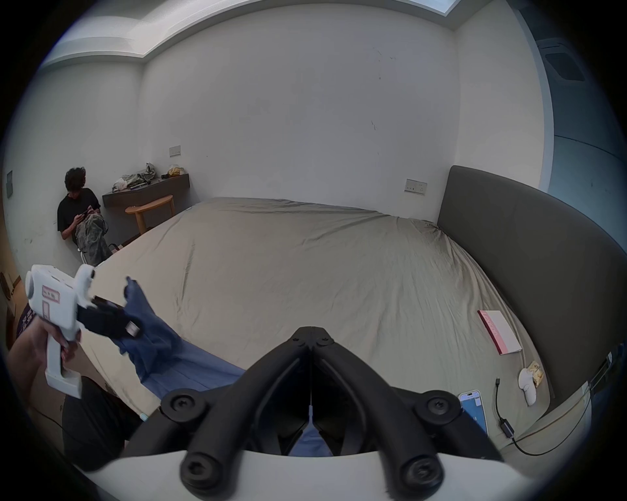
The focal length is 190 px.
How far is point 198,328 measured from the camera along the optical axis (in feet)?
1.334

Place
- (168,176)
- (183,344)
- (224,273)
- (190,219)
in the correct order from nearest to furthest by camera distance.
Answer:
1. (183,344)
2. (224,273)
3. (190,219)
4. (168,176)

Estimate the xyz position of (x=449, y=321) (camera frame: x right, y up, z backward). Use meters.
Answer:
(0.440, -0.231, -0.469)

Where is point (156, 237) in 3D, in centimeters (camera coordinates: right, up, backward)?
(-89.2, 7.5, -80.6)

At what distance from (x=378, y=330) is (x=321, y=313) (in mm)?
167

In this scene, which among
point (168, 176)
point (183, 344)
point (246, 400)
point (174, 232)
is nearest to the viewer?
point (246, 400)

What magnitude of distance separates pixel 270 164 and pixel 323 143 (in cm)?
43.8

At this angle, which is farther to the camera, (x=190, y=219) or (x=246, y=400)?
(x=190, y=219)

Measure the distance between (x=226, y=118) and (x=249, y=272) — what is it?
1365 millimetres

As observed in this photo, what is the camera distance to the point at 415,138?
3.449 ft

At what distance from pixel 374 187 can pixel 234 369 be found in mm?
1368

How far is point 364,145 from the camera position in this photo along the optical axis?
1155mm

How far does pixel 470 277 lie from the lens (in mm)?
677

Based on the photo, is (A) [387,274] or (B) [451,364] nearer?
(B) [451,364]

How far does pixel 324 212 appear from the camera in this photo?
1.252m

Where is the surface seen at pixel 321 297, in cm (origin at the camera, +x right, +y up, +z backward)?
(2.5, -14.4, -55.8)

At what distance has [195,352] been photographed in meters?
0.332

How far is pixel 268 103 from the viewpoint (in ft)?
3.531

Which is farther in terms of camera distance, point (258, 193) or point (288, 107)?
point (258, 193)

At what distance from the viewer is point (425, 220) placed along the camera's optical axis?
1.330 metres

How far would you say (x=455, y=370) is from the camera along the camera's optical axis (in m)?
0.321

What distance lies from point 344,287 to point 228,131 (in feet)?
4.906

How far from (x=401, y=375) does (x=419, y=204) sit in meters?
1.322
